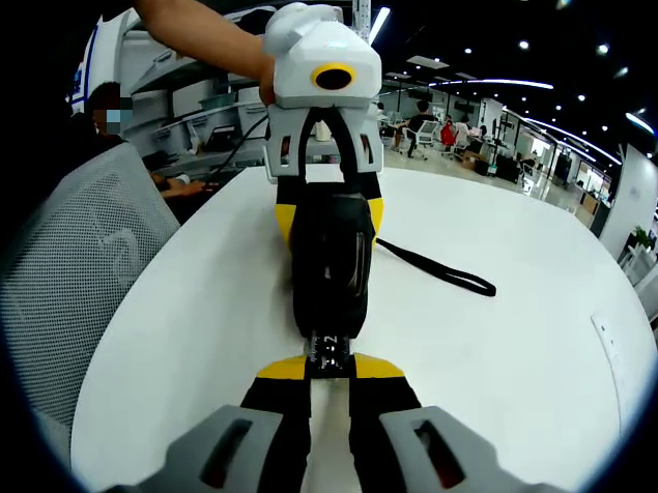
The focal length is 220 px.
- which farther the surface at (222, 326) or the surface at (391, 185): The surface at (391, 185).
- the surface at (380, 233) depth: 25.0cm.
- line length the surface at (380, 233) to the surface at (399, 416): 21.3cm.
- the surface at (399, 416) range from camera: 5.2cm.
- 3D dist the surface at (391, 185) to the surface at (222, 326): 34.9cm.
